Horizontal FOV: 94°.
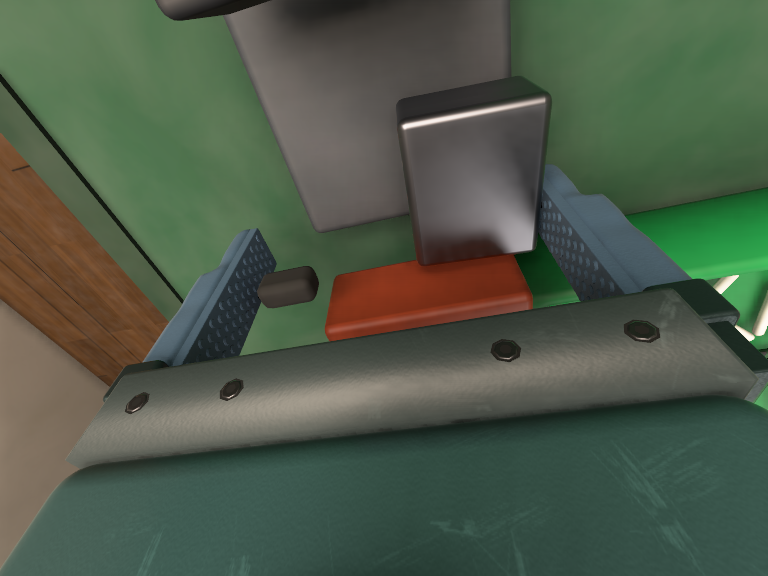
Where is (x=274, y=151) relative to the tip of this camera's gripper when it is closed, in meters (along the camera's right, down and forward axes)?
(-0.051, -0.032, 0.007)

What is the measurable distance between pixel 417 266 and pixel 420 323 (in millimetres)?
28

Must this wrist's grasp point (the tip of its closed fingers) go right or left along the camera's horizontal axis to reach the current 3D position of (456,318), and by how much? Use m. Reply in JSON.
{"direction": "right", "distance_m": 0.023}

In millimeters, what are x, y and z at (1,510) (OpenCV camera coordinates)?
(-1232, 717, 1146)

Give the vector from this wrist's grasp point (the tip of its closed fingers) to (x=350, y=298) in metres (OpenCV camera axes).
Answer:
(-0.015, 0.033, -0.011)

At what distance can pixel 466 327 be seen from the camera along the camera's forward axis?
0.07 metres

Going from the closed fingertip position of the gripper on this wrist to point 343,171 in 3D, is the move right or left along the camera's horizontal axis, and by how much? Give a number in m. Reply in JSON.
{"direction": "left", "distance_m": 0.019}

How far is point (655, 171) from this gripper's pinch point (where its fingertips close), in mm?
123

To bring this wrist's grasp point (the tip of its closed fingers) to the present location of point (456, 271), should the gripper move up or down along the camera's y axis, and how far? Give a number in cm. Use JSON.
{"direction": "down", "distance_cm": 2.2}

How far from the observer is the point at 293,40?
11.6 centimetres

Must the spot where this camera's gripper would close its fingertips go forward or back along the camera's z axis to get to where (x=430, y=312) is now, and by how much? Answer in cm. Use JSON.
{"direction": "back", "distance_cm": 2.6}

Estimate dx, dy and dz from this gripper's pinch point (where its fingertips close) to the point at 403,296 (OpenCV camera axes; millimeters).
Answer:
(5, 32, -17)

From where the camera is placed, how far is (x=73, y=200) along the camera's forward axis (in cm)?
17.0

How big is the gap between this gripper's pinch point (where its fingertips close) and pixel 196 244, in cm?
10.9

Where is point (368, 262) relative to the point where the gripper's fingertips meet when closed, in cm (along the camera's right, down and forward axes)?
(-1.1, 1.5, 4.4)

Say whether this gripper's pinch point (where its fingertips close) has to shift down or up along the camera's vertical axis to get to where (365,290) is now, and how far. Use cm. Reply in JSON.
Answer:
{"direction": "down", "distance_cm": 3.0}

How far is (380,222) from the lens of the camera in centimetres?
17.9

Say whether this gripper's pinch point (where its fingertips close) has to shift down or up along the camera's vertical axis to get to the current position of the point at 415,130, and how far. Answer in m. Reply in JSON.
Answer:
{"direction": "up", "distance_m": 0.018}

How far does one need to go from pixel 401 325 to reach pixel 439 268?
0.03 metres

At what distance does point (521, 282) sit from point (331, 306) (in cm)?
7.1
